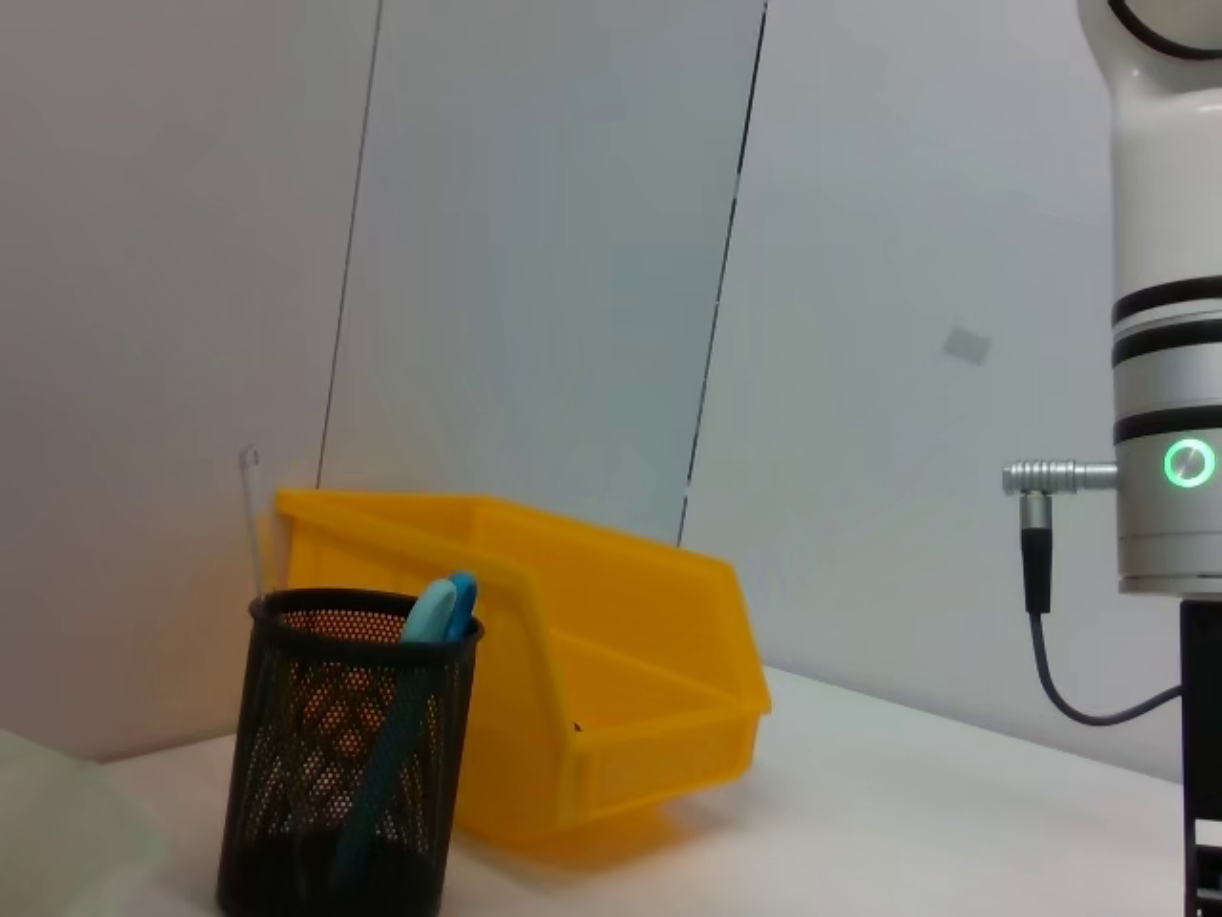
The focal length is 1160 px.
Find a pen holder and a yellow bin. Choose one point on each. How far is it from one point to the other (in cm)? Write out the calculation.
Pen holder: pixel (354, 711), depth ≈ 38.3 cm
Yellow bin: pixel (621, 698), depth ≈ 58.9 cm
Difference in the image plane ≈ 9.9 cm
Depth difference = 58.9 - 38.3 = 20.6 cm
Distance = √(difference in the image plane² + depth difference²) = √(9.9² + 20.6²) = 22.9 cm
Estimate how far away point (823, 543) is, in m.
0.886
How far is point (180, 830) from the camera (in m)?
0.463
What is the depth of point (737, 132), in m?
0.909
